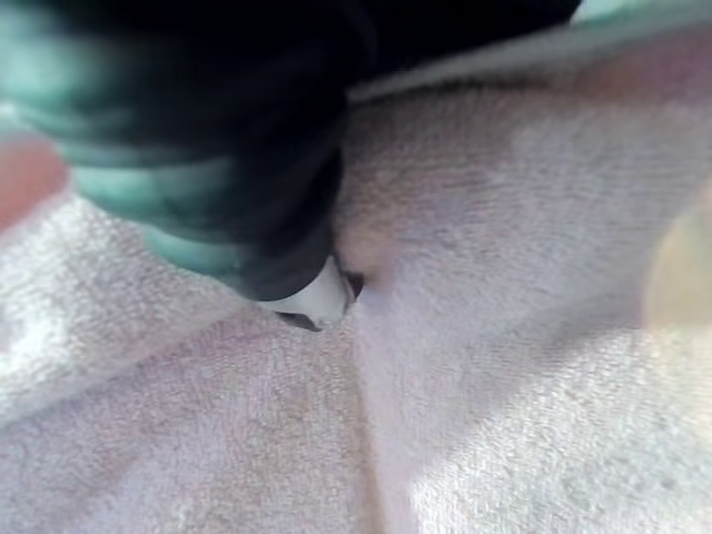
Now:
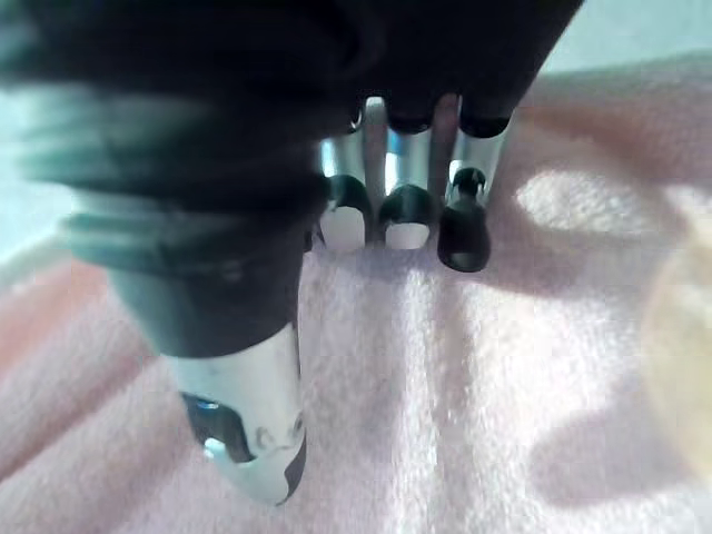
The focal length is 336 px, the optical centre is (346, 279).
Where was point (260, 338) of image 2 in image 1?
on the gripper
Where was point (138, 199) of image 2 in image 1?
moved
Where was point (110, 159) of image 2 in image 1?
moved
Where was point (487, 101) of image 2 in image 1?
moved
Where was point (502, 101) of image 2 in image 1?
moved
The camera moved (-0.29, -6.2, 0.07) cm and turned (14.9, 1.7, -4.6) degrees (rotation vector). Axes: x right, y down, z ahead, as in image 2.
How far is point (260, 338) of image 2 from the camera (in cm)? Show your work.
Same point in image 1: it moves with the camera, so can't triangulate
Depth ≈ 6.6 cm
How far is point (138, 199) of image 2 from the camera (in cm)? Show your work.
Same point in image 1: it moved, so can't triangulate
Depth ≈ 4.9 cm
